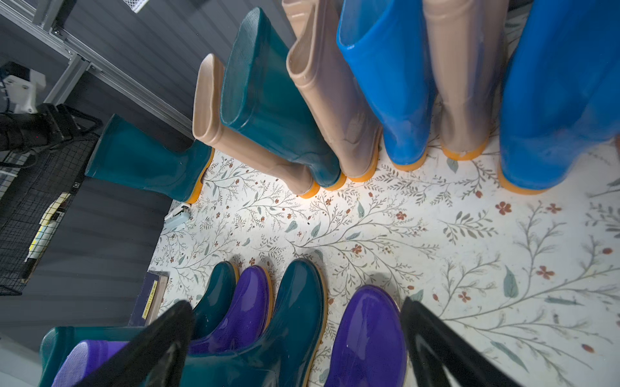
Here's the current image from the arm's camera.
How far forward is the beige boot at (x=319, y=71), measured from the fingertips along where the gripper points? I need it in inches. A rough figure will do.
7
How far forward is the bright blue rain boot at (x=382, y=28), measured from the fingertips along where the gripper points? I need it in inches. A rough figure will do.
5
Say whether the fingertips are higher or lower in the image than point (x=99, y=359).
higher
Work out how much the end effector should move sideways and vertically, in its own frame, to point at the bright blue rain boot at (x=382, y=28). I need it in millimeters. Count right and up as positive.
+62, +117
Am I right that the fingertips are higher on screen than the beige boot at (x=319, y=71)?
no
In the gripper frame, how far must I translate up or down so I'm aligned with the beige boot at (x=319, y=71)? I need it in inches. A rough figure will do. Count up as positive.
+4
